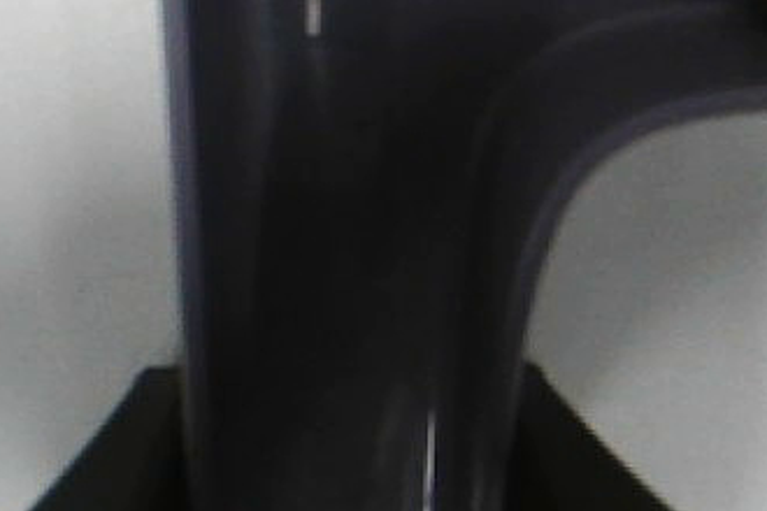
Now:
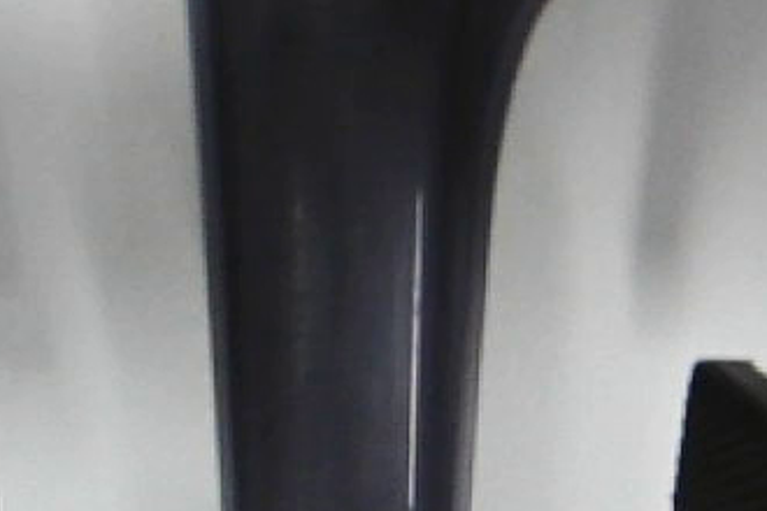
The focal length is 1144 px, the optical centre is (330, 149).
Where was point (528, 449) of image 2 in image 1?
out of view
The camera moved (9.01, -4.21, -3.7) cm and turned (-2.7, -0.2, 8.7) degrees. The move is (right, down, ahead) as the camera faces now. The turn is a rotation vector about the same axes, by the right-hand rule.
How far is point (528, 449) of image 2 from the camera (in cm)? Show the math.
Match in image 1: out of view, so can't triangulate
Estimated depth ~ 18.4 cm
